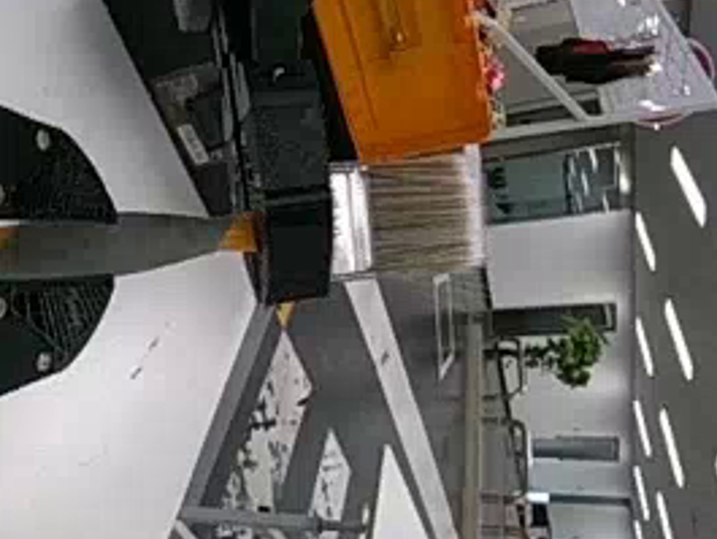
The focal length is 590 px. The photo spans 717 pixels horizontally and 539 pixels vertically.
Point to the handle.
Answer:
(163,242)

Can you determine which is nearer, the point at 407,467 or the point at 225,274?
the point at 225,274

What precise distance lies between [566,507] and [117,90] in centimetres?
1203.5

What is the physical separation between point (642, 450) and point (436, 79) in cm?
1102.9

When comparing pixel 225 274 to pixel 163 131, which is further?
pixel 225 274

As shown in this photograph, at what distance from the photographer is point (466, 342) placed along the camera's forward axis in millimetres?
8557

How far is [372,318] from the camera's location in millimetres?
4060

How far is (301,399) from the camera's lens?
2757 millimetres

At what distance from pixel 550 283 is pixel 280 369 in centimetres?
742.7

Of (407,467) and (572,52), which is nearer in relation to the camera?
(572,52)

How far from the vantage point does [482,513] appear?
23.352ft

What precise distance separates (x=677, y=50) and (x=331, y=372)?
231.7 cm

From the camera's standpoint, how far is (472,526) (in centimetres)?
652.9

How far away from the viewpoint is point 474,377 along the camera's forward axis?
8187 millimetres

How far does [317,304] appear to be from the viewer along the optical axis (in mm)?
3103

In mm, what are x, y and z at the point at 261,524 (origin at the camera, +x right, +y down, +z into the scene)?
(-248, 639, 1478)

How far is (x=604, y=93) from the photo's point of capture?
49.75 inches

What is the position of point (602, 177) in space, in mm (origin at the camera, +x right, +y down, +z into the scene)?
(3336, -1283, 8439)
